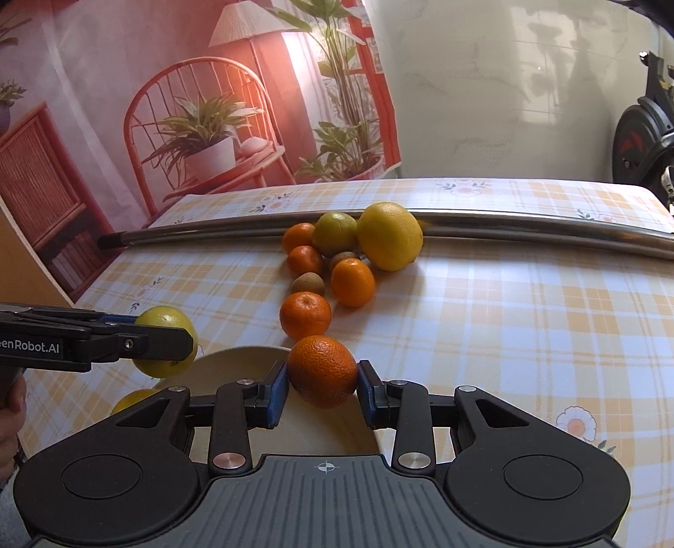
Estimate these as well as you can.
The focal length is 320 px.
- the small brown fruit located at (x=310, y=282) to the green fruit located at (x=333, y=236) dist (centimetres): 5.1
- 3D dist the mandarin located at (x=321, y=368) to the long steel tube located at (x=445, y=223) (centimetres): 21.5
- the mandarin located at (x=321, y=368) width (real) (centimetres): 2.7
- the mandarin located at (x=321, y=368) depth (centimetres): 12.2
